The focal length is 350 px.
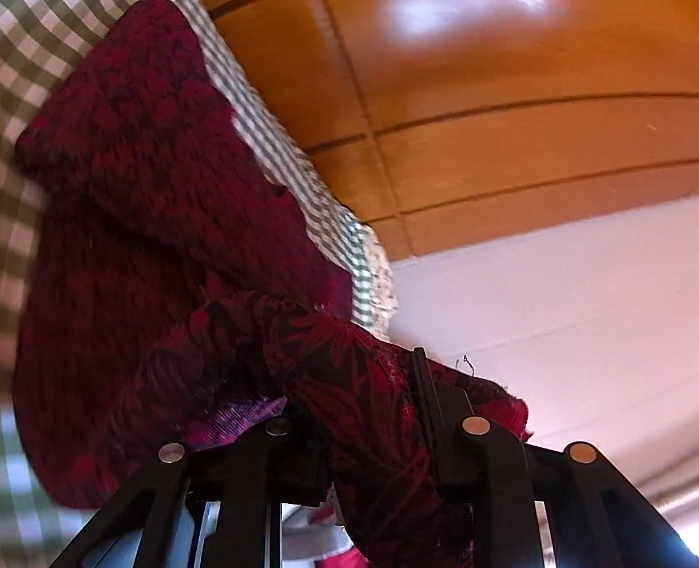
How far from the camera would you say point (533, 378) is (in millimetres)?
1165

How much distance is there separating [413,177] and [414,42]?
41.0cm

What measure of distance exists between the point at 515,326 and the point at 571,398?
0.361 m

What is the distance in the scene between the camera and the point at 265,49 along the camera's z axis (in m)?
0.463

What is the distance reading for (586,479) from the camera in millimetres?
57

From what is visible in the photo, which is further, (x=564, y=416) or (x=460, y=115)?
(x=564, y=416)

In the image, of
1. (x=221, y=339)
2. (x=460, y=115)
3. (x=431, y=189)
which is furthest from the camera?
(x=431, y=189)

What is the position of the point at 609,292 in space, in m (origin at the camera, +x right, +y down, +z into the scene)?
(1.018, 0.036, 1.135)

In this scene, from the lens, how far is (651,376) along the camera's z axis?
1.006 m

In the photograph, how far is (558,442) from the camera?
1.066 meters

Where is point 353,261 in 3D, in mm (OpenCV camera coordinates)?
(9, -55, 883)

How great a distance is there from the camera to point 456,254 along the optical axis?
1374 millimetres

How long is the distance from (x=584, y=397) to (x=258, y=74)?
141.4 centimetres

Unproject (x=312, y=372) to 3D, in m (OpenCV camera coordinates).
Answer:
(-0.010, 0.022, 0.088)

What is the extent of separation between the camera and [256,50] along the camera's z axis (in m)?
0.461

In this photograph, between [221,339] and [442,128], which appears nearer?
[221,339]

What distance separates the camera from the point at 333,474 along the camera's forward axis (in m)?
0.079

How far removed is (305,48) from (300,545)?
0.835 m

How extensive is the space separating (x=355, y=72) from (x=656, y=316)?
1424 mm

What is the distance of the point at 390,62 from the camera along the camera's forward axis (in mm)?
515

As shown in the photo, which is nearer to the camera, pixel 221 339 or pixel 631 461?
pixel 221 339

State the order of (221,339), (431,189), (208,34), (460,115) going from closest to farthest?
1. (221,339)
2. (208,34)
3. (460,115)
4. (431,189)

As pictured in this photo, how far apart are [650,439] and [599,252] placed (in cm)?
82.8
